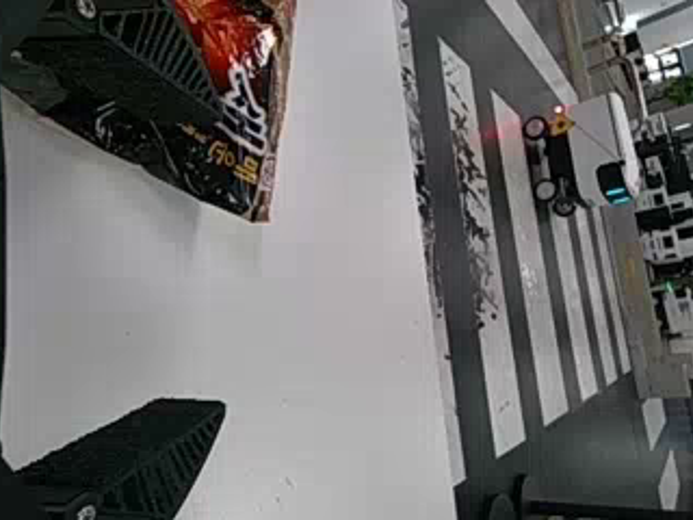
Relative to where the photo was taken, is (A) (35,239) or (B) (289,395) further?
(B) (289,395)

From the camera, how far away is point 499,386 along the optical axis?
2.32m

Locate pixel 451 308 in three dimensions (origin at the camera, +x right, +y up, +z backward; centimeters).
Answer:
(48.0, -22.2, -210.3)

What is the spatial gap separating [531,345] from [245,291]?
9.206ft

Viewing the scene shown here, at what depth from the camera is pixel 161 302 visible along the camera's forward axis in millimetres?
279

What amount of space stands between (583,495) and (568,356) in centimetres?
94.0

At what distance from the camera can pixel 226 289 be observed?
313mm

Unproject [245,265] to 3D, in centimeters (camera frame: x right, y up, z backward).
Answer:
(-6.7, -0.4, -32.9)

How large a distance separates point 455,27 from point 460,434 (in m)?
2.36

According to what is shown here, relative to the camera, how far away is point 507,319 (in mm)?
2577

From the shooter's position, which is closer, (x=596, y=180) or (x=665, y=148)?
(x=596, y=180)

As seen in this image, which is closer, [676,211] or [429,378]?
[429,378]

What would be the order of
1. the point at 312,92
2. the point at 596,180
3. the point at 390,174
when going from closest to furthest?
1. the point at 312,92
2. the point at 390,174
3. the point at 596,180

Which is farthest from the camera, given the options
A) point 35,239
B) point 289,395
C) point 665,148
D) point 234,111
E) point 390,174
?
point 665,148

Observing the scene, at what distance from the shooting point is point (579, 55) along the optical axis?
6.07 m

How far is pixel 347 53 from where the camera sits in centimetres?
47.7

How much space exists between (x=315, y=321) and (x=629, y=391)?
565.3 cm

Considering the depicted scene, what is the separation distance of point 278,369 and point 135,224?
0.13 metres

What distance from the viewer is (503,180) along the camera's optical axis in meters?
2.98

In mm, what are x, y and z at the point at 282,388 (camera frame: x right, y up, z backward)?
(-43, -89, -331)

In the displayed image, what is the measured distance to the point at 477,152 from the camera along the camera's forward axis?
2706 mm

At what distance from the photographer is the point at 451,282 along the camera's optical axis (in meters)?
2.15

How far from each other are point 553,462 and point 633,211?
6003 millimetres
